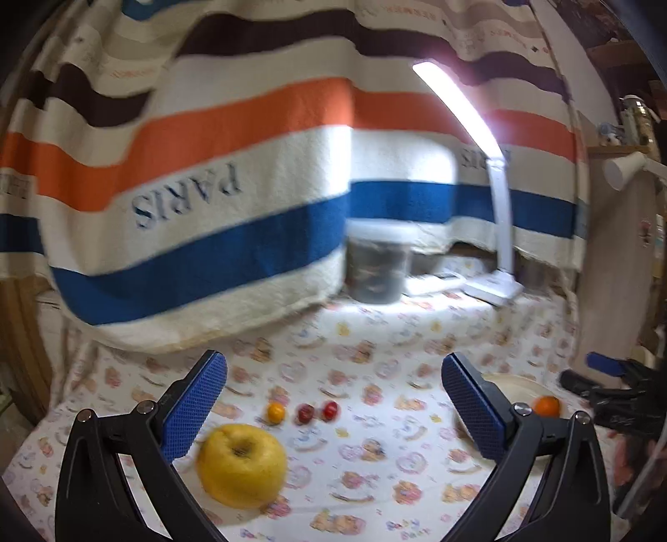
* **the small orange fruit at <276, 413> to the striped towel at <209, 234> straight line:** 8.9 in
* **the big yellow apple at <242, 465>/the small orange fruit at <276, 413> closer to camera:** the big yellow apple
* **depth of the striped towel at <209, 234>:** 9.4 in
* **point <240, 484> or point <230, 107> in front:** point <240, 484>
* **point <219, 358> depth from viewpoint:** 3.9 in
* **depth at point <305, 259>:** 10.3 in
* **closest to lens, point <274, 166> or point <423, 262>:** point <274, 166>
